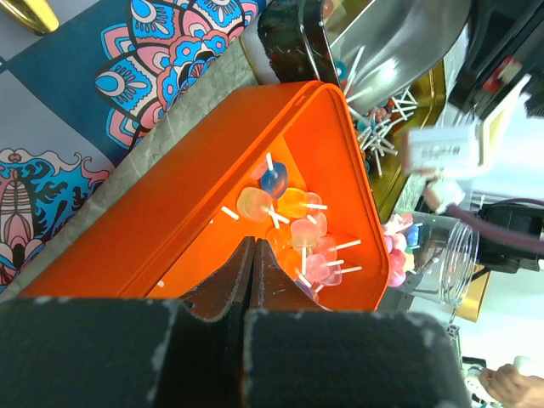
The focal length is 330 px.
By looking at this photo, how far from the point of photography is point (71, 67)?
0.127 m

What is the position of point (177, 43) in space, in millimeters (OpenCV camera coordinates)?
(-42, -73, 149)

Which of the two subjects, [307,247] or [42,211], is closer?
[42,211]

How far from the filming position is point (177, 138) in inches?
6.74

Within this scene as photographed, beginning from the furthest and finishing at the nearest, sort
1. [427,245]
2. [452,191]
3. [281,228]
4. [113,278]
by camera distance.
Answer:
1. [427,245]
2. [281,228]
3. [452,191]
4. [113,278]

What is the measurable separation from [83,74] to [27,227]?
0.203 ft

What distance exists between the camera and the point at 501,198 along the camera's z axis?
0.772m

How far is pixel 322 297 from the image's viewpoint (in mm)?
283

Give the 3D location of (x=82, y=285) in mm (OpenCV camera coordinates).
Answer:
(-64, 27, 112)

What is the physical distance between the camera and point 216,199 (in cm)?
12.1

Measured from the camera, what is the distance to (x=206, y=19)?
157mm

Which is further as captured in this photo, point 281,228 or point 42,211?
point 281,228

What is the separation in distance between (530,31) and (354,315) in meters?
0.217

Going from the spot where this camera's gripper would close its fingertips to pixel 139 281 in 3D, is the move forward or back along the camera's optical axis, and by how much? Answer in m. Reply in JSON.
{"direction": "back", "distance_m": 0.046}

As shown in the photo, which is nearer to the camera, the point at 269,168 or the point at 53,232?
the point at 53,232

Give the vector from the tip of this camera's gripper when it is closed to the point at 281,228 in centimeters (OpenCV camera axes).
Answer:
(1.4, -0.2, 8.9)

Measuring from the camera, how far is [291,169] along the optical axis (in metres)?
0.239

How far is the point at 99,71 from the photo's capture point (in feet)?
0.435

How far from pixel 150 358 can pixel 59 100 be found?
12.8 cm

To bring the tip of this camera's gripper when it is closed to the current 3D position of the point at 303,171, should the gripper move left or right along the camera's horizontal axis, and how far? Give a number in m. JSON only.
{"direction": "right", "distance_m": 0.030}

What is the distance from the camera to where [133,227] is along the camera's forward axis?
0.411ft

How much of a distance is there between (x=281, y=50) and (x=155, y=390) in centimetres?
18.2

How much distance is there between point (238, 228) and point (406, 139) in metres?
0.114

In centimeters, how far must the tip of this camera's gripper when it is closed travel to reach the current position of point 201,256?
5.4

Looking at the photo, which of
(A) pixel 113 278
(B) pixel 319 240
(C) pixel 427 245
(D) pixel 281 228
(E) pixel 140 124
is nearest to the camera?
(A) pixel 113 278

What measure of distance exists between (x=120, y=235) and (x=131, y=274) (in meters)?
0.027

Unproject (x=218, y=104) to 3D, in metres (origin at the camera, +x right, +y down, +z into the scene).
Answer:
(-0.029, -0.057, 0.186)
